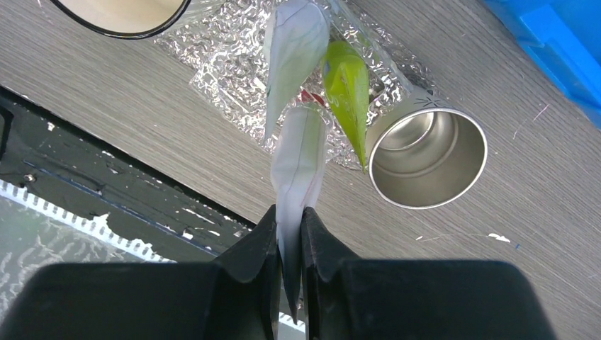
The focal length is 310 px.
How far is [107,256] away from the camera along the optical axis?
389mm

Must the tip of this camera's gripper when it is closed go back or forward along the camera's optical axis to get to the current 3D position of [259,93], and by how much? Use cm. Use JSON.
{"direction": "forward", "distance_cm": 4.1}

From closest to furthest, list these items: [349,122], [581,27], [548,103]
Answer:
[349,122], [581,27], [548,103]

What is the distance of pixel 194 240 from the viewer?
0.370m

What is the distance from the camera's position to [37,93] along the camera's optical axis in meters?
0.284

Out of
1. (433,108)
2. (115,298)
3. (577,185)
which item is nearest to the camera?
(115,298)

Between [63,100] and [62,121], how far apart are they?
0.088 ft

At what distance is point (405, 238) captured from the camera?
35.4cm

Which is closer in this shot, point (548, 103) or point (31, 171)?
point (548, 103)

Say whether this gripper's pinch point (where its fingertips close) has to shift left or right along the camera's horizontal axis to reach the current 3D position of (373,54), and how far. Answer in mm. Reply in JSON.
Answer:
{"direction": "right", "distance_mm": 47}

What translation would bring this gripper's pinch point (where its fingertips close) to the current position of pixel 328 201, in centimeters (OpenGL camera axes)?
(3.7, -1.2, -18.3)

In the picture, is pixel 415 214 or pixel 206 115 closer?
pixel 206 115

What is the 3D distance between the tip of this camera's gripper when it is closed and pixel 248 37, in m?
0.101

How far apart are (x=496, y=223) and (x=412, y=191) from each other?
171mm

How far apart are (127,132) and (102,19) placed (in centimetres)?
16.1

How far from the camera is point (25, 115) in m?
0.296

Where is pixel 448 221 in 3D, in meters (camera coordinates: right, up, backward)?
(0.168, -0.053, -0.339)

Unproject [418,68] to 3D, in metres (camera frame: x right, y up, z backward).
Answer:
(0.102, 0.089, -0.256)

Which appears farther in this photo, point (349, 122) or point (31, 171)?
point (31, 171)

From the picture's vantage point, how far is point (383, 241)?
0.359 m

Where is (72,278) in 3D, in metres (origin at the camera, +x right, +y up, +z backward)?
(-0.024, -0.011, -0.032)

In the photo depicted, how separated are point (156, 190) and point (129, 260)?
0.125 metres

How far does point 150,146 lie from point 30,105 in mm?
118

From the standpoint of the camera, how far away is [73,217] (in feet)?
1.172

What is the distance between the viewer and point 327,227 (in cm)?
35.2

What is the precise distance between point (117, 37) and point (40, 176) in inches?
10.19

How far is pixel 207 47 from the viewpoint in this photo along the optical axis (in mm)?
255
